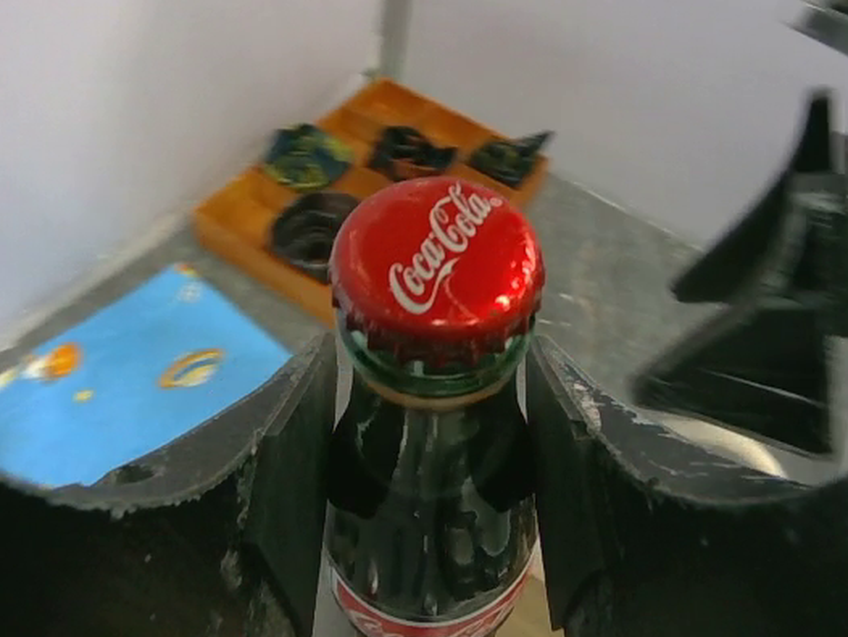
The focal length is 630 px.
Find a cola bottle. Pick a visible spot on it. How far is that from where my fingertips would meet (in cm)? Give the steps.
Where the fingertips would meet: pixel (431, 345), depth ≈ 14.9 cm
Cola bottle: pixel (437, 263), depth ≈ 8.8 cm
Ahead = object depth - fingertip depth = 8.8 - 14.9 = -6.1 cm
Right of the fingertips ≈ 0.2 cm
Down from the fingertips ≈ -1.9 cm
Straight-line distance = √(ahead² + right² + down²) = √((-6.1)² + 0.2² + (-1.9)²) = 6.4 cm
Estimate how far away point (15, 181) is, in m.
0.497
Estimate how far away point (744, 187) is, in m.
0.780
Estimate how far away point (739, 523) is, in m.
0.045
